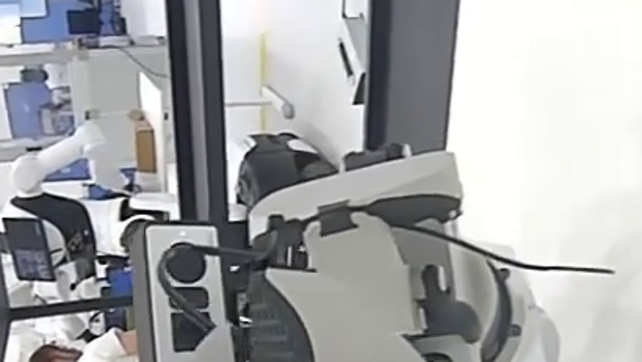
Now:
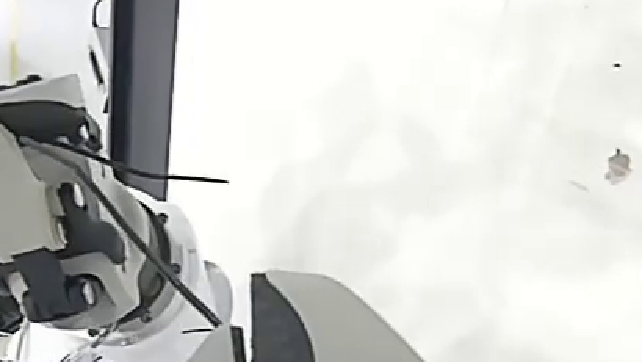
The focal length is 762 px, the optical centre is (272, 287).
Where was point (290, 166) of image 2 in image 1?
[592, 200]
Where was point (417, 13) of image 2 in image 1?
out of view
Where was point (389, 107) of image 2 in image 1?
out of view
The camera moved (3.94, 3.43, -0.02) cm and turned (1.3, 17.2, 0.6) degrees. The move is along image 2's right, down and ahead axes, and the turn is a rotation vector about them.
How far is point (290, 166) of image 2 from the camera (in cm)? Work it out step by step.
Match in image 1: (592, 200)
Lens distortion: too large to triangulate
Estimated depth ≈ 48.7 cm
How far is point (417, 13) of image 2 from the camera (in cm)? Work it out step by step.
Match in image 1: out of view, so can't triangulate
Estimated depth ≈ 37.2 cm
